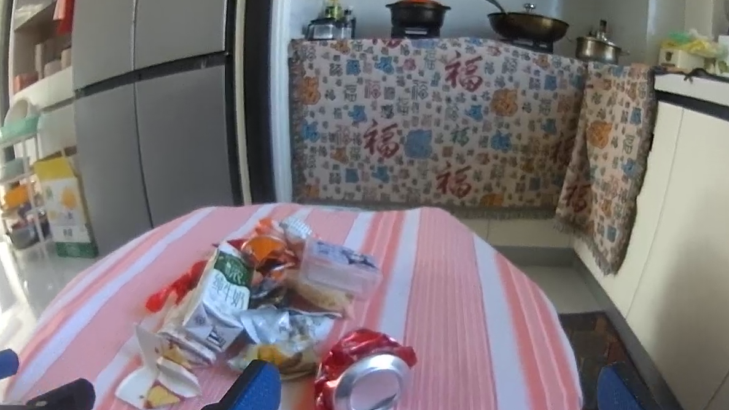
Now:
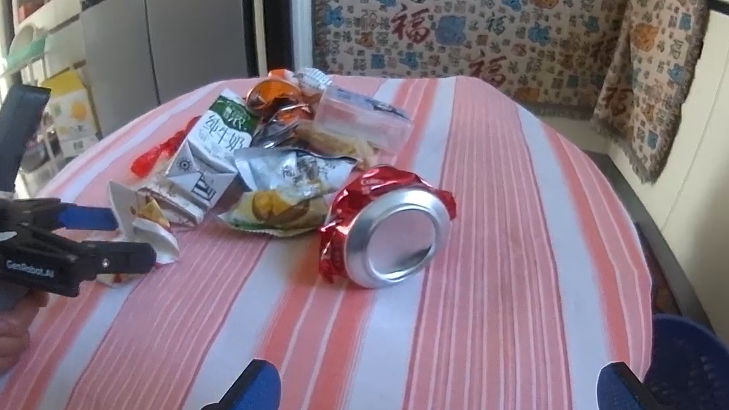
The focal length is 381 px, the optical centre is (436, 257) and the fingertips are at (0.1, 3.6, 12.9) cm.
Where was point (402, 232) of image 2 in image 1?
[374, 384]
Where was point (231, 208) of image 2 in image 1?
[240, 355]
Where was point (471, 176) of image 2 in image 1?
[431, 318]
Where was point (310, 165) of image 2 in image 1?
[300, 323]
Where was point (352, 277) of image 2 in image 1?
out of view
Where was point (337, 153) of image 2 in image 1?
[320, 305]
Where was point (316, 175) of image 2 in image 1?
[306, 332]
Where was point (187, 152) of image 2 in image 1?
[201, 310]
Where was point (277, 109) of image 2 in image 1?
[270, 269]
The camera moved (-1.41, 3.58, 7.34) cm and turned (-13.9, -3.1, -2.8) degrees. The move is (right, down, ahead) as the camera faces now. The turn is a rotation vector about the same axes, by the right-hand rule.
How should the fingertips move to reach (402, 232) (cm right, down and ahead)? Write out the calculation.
Same point in image 1: (374, 384)
Lens distortion: too large to triangulate
Depth ~ 18.9 cm
Right of the camera = (x - centre x) * depth / focal length = (402 - 436) * 18.9 / 381 = -1.7 cm
Down from the camera = (y - centre y) * depth / focal length = (232 - 257) * 18.9 / 381 = -1.2 cm
Offset = (right, down, depth) - fingertips = (-1.7, -1.2, 18.9) - (0.1, 3.6, 12.9) = (-1.8, -4.8, 6.0) cm
Between the fingers? no
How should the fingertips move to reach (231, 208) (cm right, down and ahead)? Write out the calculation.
Same point in image 1: (240, 355)
Lens distortion: too large to triangulate
Depth ~ 22.1 cm
Right of the camera ~ -13.3 cm
Down from the camera ~ -3.2 cm
Offset = (right, down, depth) - fingertips = (-13.3, -3.2, 22.1) - (0.1, 3.6, 12.9) = (-13.4, -6.8, 9.2) cm
Between the fingers? no
